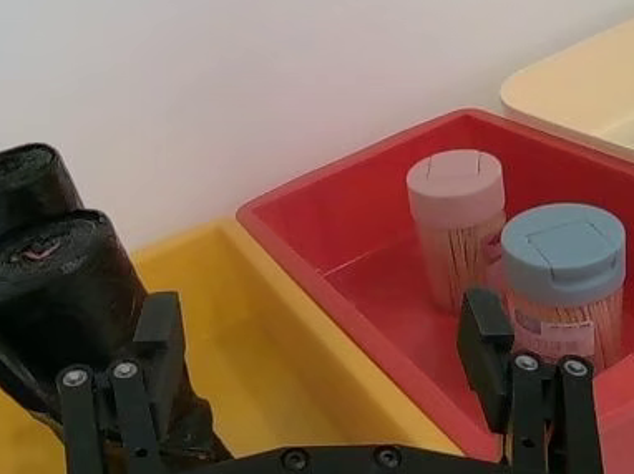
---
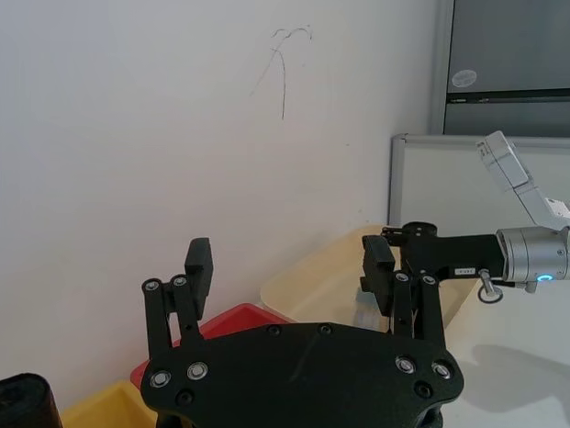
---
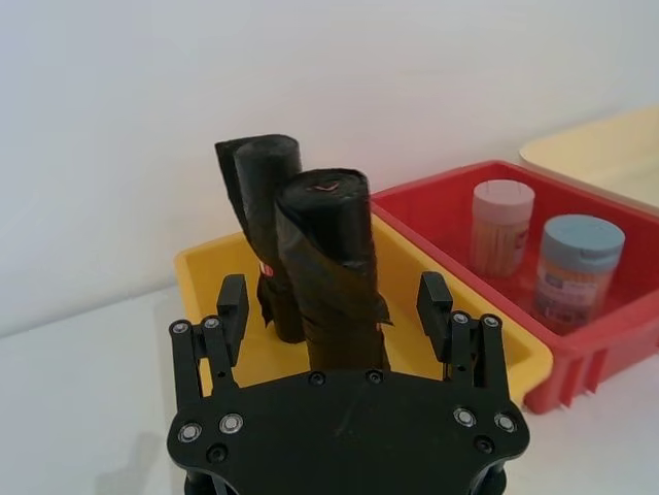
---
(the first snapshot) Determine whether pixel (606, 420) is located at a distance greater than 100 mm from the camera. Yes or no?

Yes

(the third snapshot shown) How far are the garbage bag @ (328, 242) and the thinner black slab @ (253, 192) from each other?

91 mm

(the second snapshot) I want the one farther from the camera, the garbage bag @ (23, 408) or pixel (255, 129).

Pixel (255, 129)

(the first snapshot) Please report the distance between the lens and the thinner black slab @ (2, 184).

250 mm

